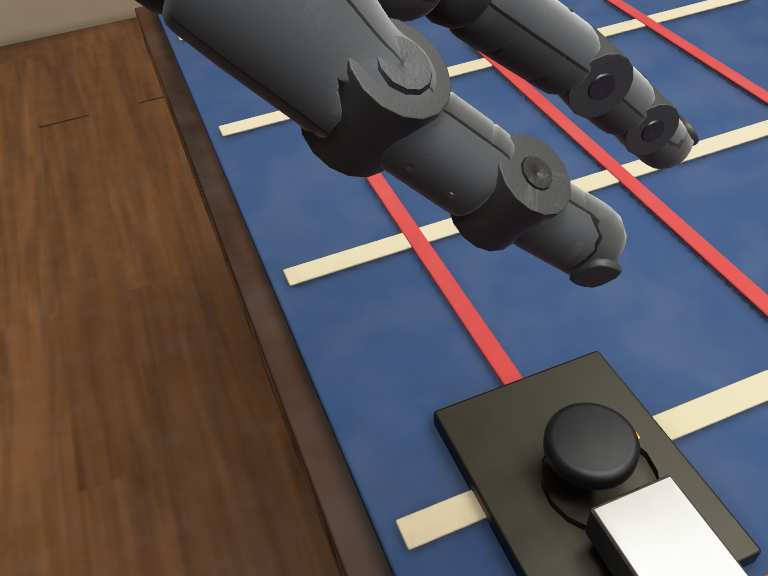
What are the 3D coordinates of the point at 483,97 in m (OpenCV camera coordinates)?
(0.083, -0.160, 0.612)

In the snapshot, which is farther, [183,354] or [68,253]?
[68,253]

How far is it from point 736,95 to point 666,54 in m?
0.08

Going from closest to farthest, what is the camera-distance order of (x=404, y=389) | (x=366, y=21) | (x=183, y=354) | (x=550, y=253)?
(x=366, y=21) → (x=550, y=253) → (x=404, y=389) → (x=183, y=354)

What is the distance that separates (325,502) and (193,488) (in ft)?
3.03

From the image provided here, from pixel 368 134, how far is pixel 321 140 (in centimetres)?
1.1

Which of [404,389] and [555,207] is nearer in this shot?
[555,207]

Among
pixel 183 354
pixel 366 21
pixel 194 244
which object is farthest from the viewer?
pixel 194 244

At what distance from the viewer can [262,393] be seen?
1345mm

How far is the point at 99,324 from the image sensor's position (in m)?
1.50

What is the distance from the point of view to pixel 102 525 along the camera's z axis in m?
1.17

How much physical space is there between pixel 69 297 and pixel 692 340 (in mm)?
1424

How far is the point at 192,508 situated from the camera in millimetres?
1186

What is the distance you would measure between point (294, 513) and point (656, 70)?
859 millimetres

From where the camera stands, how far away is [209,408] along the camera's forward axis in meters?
1.33

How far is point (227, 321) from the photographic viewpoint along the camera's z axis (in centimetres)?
148.0

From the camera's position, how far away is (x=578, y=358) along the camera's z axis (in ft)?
1.30

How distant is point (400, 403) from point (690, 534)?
158 mm

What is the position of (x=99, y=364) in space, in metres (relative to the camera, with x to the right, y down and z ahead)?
(-0.553, 0.149, 1.418)

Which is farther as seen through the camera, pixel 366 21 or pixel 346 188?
pixel 346 188

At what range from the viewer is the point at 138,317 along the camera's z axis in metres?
1.50

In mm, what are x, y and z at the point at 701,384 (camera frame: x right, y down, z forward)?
(170, 52, 391)

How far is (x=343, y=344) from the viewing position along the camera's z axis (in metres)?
0.43
